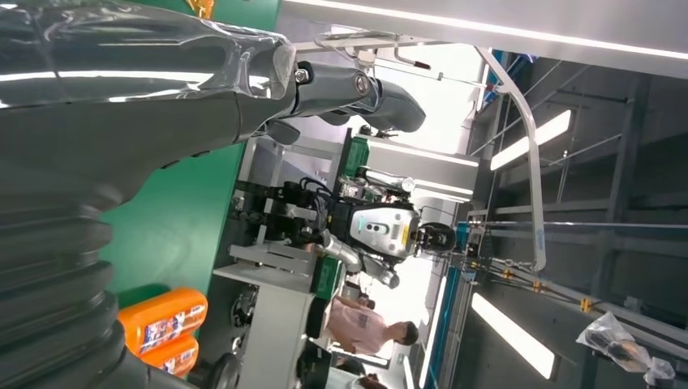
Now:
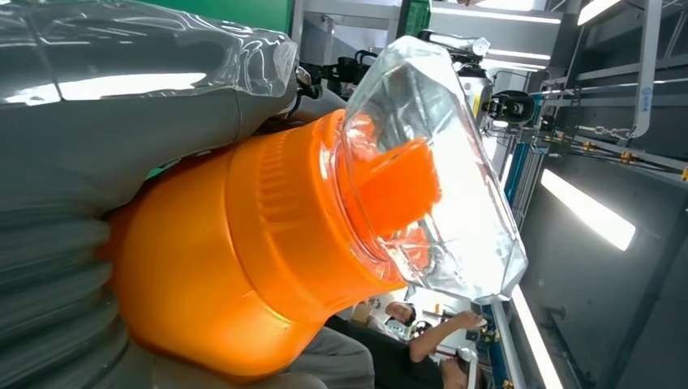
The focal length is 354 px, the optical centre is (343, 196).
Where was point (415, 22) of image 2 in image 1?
[355, 157]
